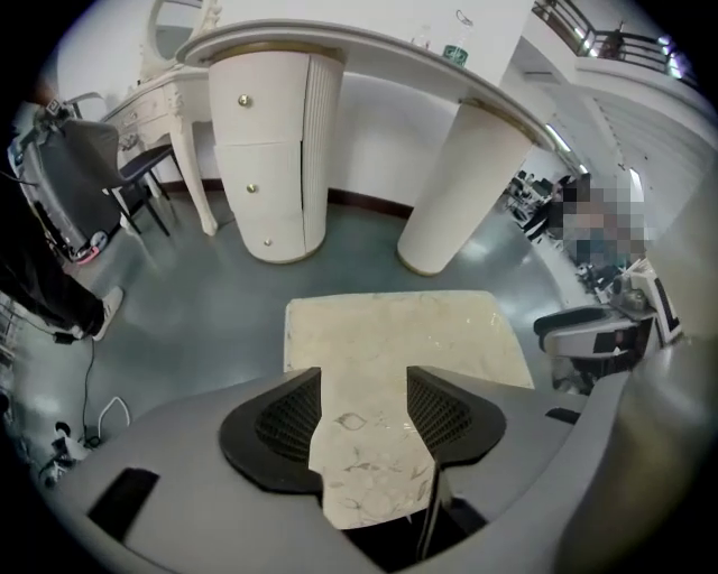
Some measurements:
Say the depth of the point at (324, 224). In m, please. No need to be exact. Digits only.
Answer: 0.77
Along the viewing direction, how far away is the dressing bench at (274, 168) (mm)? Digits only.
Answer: 366
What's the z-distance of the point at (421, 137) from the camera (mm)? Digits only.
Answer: 700
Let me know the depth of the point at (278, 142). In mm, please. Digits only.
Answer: 321
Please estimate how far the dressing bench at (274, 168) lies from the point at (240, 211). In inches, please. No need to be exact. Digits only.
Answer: 7
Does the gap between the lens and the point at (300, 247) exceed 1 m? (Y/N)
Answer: N
